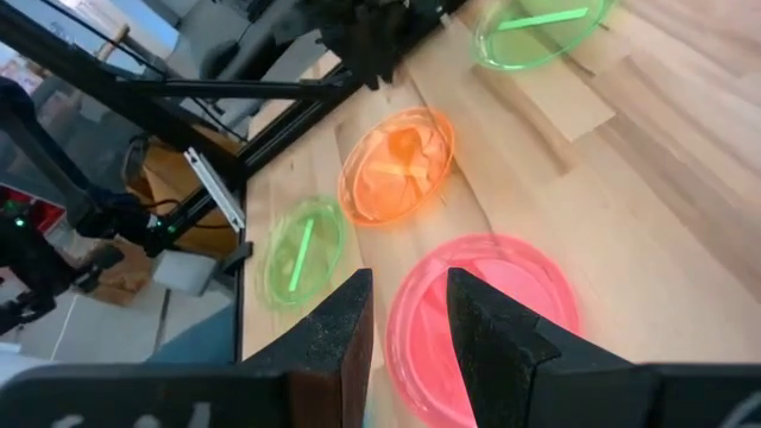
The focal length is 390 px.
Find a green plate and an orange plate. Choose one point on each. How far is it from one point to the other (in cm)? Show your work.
Green plate: pixel (529, 30), depth ≈ 42.8 cm
Orange plate: pixel (397, 164), depth ≈ 45.4 cm
Offset across the image ≈ 20.8 cm
Depth offset = 45.4 - 42.8 = 2.6 cm
Total distance = √(offset across the image² + depth offset²) = √(20.8² + 2.6²) = 21.0 cm
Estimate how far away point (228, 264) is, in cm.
56.3
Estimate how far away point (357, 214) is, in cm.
45.4
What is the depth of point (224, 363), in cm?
49.4
